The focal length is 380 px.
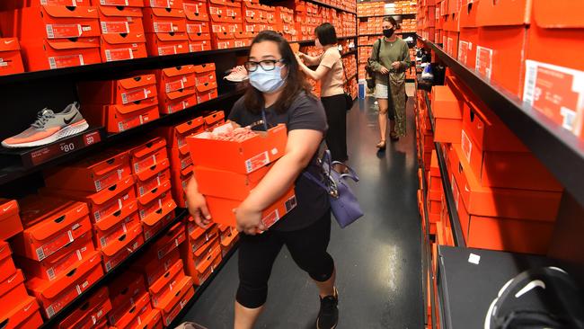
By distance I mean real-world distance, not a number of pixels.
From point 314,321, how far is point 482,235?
1.57 m

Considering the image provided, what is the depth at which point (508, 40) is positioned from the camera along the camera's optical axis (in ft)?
2.34

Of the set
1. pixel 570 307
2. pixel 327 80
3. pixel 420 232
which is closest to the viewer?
pixel 570 307

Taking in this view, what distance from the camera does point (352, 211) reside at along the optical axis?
196cm

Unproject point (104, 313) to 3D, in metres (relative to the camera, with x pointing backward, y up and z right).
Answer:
(-1.96, -0.76, -0.96)

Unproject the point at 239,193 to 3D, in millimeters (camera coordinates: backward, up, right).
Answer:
(-1488, -114, -205)

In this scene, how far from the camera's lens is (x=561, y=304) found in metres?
0.69

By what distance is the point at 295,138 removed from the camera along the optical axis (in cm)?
161

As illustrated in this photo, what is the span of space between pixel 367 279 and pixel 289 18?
129 inches

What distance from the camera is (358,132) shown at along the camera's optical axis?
6676 millimetres

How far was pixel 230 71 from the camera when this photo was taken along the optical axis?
346 cm

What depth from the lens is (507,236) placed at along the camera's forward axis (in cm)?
101

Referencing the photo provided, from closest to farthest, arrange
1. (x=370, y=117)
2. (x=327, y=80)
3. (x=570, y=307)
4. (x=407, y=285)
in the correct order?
(x=570, y=307) → (x=407, y=285) → (x=327, y=80) → (x=370, y=117)

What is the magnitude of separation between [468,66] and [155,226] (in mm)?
1896

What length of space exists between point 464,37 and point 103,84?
174 cm

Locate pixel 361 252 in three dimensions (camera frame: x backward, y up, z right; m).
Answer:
(-3.06, -0.70, 0.56)

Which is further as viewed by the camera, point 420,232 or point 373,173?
point 373,173

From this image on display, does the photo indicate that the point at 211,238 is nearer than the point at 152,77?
No

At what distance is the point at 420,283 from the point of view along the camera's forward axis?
2623 millimetres

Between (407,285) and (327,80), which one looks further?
(327,80)

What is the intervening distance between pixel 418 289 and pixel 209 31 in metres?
2.37

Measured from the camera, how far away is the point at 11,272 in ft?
4.81

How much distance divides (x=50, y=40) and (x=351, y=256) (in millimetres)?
2395
